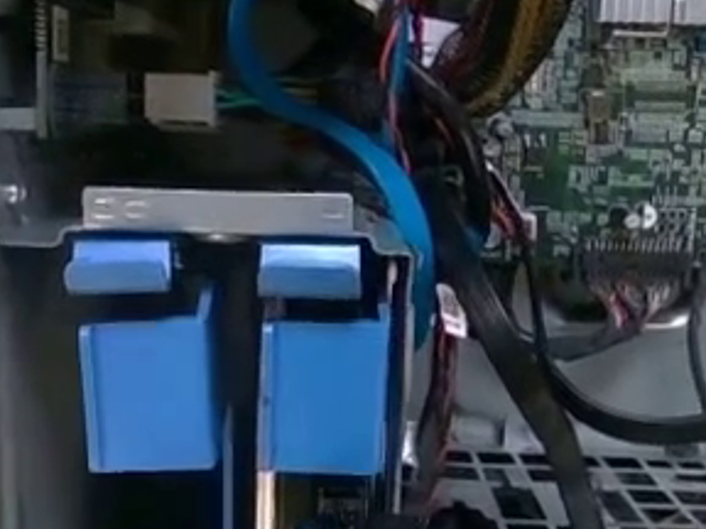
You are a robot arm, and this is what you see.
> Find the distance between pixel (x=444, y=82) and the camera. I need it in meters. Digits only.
0.226
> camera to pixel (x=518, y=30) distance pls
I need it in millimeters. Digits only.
215
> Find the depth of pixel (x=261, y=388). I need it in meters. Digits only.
0.162
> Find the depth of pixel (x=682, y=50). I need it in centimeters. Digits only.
28.6
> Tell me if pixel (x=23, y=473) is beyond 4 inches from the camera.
Yes
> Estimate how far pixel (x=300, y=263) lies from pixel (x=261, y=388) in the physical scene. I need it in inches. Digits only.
0.9
